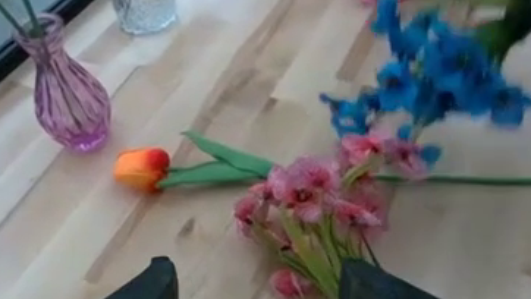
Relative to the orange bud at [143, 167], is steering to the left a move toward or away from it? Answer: toward
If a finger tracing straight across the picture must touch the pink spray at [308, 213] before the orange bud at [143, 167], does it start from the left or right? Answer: right
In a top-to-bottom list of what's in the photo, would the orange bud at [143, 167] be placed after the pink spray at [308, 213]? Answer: no
